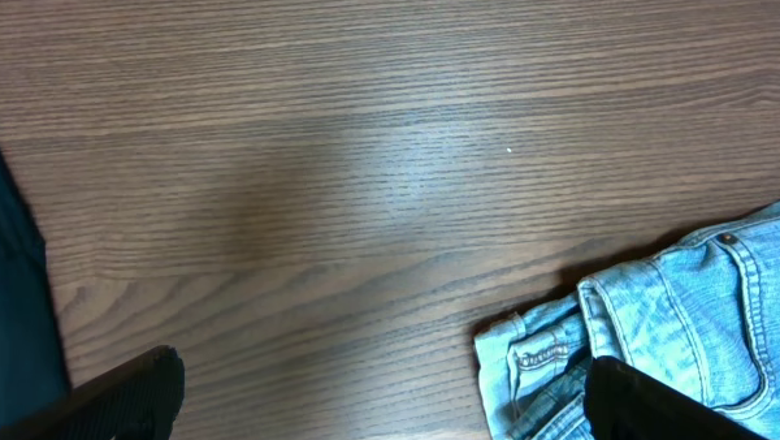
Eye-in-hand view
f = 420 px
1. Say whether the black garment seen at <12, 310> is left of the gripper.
Yes
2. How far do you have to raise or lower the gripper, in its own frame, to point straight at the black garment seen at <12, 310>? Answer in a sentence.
Move the gripper 3.3 inches down.
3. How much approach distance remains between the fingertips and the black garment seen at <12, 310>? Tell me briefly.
Around 5.0 inches forward.
